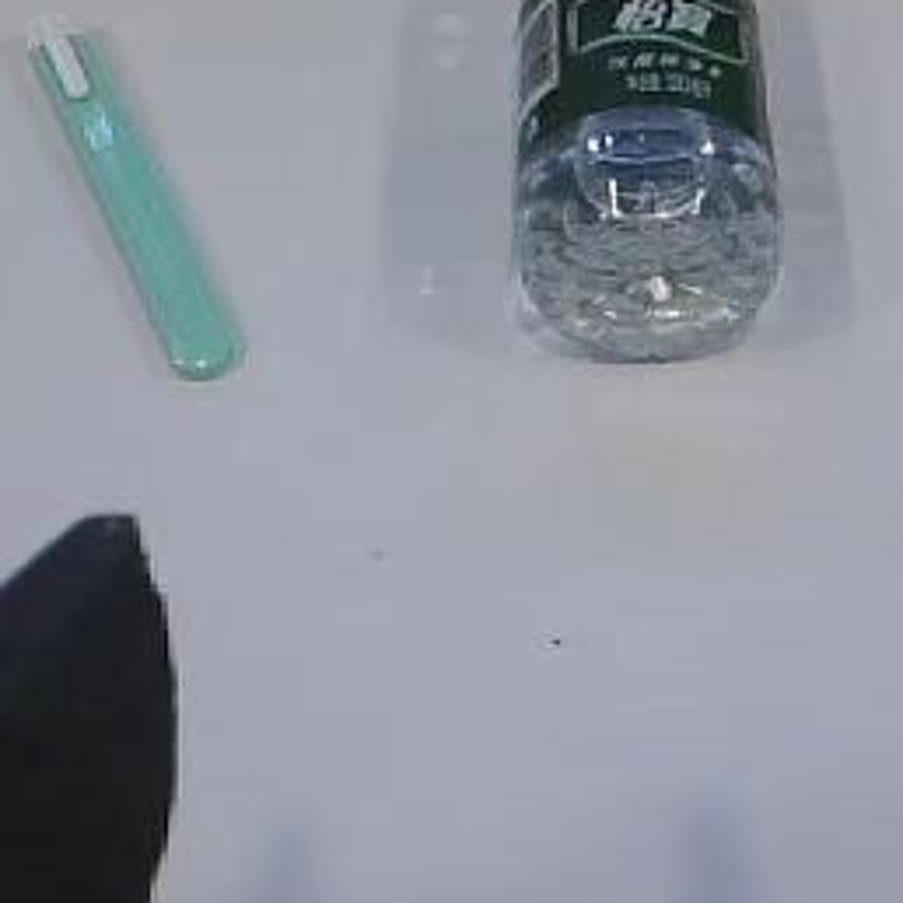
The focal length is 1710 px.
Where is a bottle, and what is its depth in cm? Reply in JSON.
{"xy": [642, 71], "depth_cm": 38.1}
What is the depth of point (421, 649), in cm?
35.9
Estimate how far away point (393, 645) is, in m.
0.359
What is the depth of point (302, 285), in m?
0.420
